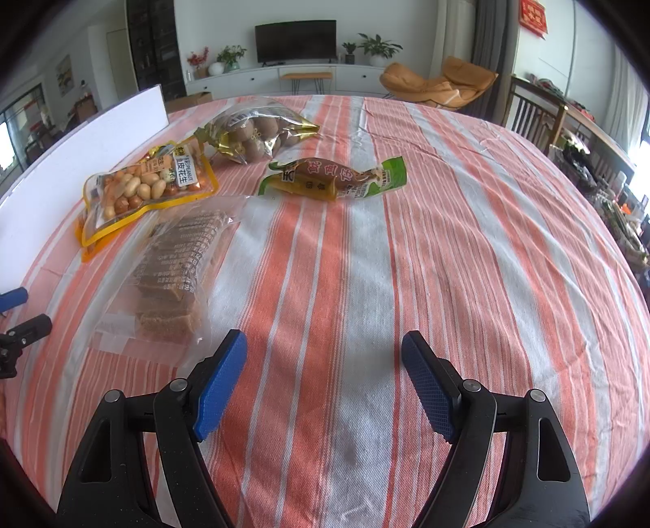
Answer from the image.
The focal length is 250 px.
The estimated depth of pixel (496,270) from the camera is 5in.
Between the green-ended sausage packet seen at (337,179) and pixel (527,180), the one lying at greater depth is pixel (527,180).
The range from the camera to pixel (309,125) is 10in.
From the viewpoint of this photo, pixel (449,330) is 5in away.
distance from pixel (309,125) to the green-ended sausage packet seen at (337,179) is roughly 5in
